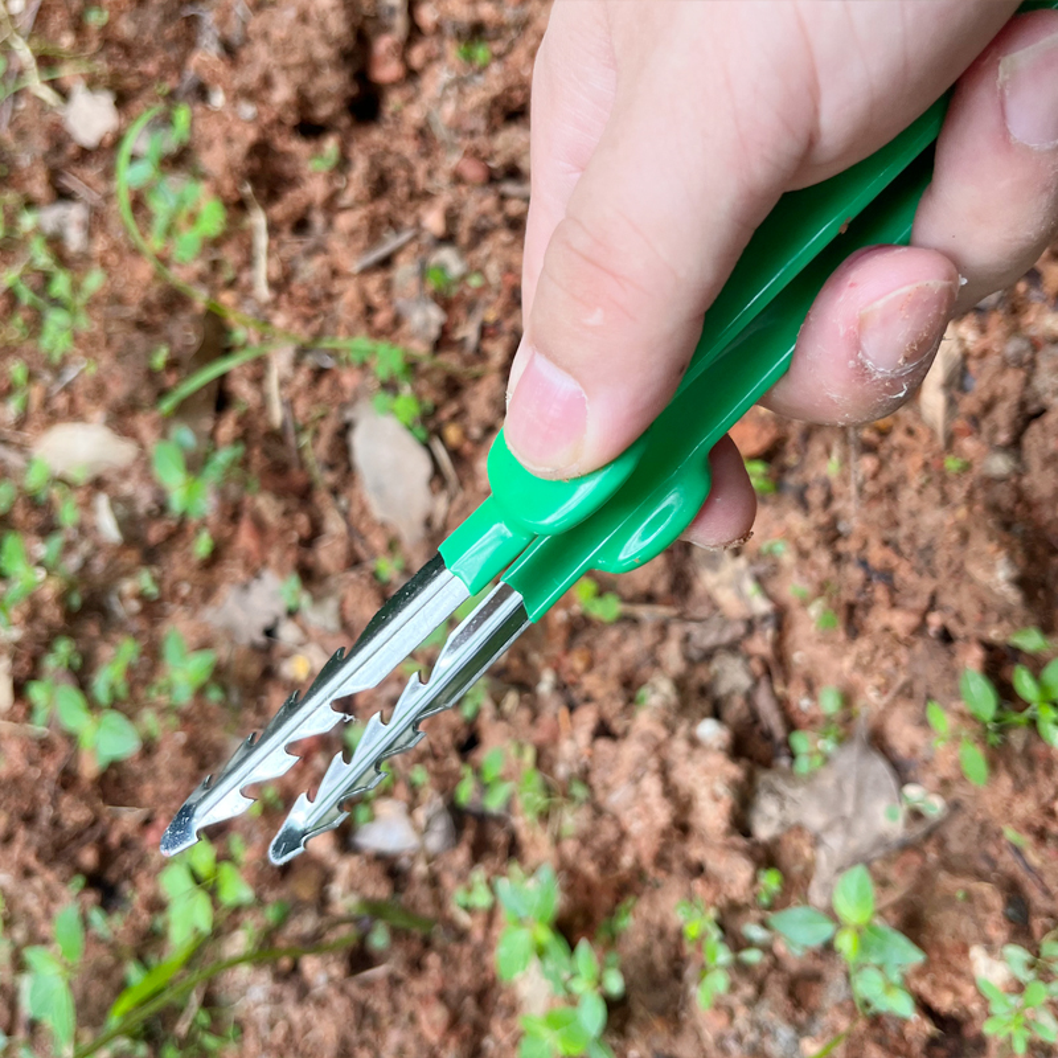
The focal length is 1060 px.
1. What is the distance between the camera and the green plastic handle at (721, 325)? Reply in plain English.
About 6.5 inches from the camera.
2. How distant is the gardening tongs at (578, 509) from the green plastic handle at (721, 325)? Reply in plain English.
Straight line: 1.5 inches.
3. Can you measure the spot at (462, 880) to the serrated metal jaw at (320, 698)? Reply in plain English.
Around 3.9 inches.
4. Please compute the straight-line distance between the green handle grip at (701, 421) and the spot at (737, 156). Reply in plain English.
~1.8 inches
